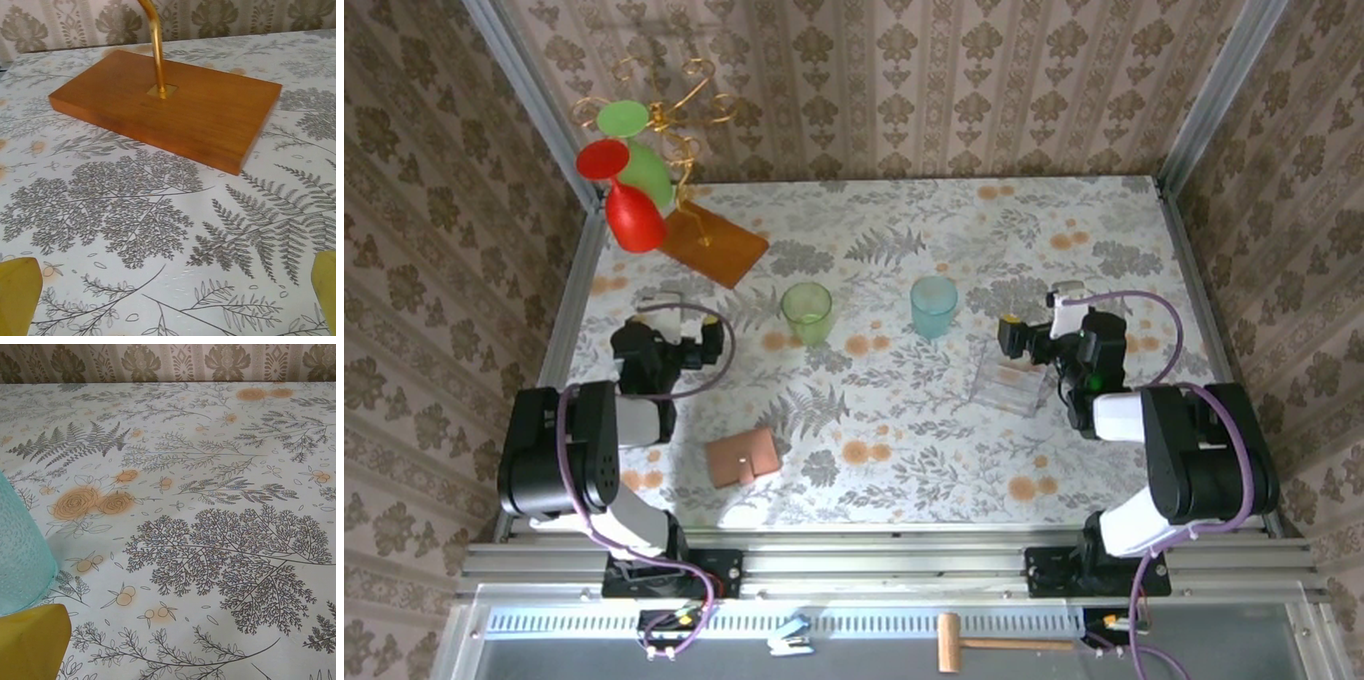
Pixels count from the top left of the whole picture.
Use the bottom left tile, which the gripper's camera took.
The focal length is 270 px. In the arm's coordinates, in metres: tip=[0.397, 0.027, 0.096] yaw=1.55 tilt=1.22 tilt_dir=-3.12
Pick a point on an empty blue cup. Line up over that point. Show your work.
Empty blue cup: pixel (4, 540)
Going straight down, the gripper lands at: (220, 678)
Error right in the picture ≈ -0.113 m
Error up in the picture ≈ 0.055 m
Picture right, in the arm's axes = (cos(yaw), sin(yaw)) = (cos(1.55), sin(1.55)) = (0.021, 1.000)
Picture up, in the arm's axes = (-sin(yaw), cos(yaw)) = (-1.000, 0.021)
Move = error right × picture right + error up × picture up = -0.113 × (0.021, 1.000) + 0.055 × (-1.000, 0.021) = (-0.057, -0.112) m
New position = tip + move = (0.397, 0.027) + (-0.057, -0.112) = (0.340, -0.085) m
Length of the move = √((-0.057)² + (-0.112)²) = 0.126 m
Lined up before moving (within 0.02 m)? 0.126 ≥ 0.02, so no
